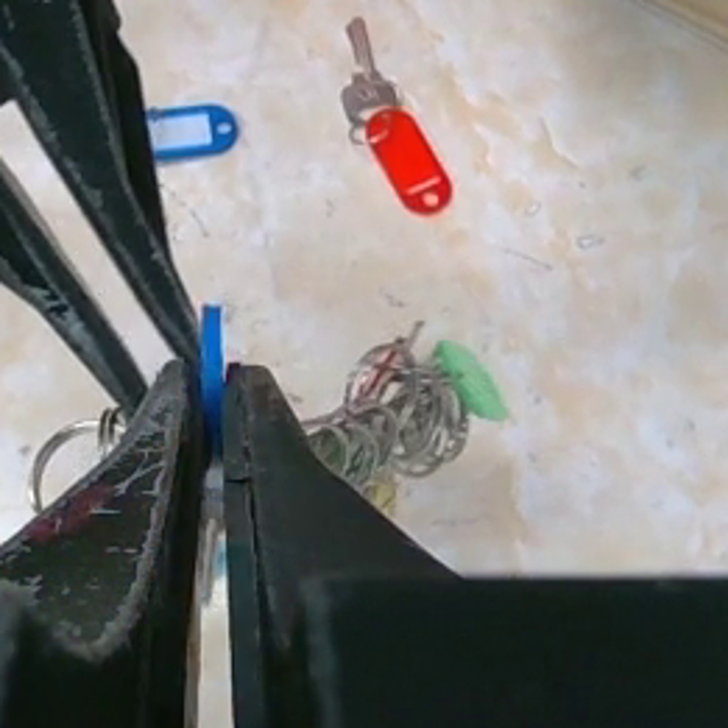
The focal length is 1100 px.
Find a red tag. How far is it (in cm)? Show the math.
Pixel: (394, 132)
Edge pixels: (381, 113), (436, 210)
Apparent span = sqrt((436 - 381)**2 + (210 - 113)**2) = 112 px
Real span ~ 4.7 cm
Depth = focal length * real span / apparent span = 1100 * 4.7 / 112 = 46.2 cm
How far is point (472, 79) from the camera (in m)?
0.460
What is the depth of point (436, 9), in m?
0.474
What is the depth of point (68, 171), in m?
0.183
